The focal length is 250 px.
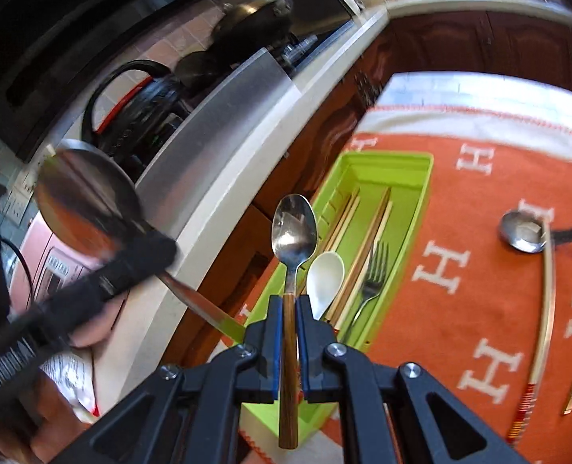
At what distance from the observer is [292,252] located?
14.3 cm

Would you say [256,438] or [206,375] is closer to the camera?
[206,375]

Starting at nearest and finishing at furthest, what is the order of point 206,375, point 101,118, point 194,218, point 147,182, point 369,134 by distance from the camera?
point 206,375
point 147,182
point 194,218
point 369,134
point 101,118

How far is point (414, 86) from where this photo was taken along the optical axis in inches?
14.13

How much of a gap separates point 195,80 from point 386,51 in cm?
63.9

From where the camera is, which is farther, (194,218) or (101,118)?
(101,118)

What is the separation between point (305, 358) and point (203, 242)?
9.29 inches

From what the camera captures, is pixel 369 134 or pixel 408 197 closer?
pixel 408 197

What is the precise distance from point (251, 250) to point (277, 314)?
26.8 centimetres

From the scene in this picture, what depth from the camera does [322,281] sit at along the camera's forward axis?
248 millimetres

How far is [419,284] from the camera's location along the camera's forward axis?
20.0cm

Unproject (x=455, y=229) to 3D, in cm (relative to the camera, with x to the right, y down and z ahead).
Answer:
(16.9, -0.4, 20.2)

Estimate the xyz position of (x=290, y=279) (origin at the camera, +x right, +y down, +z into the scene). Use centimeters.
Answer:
(0.3, 2.7, 13.5)

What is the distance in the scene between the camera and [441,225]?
0.215 meters

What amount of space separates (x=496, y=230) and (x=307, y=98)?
12.80 inches

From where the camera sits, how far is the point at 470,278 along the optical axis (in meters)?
0.171

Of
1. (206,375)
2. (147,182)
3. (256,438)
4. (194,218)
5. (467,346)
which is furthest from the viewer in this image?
(194,218)

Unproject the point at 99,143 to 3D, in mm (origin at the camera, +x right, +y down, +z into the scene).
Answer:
(-340, -164, 329)

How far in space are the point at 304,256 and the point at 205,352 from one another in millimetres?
290

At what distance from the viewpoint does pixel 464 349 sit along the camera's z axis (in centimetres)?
14.4

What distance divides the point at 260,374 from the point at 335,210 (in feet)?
0.798

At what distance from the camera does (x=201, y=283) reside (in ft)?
1.033

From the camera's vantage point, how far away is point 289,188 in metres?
0.391
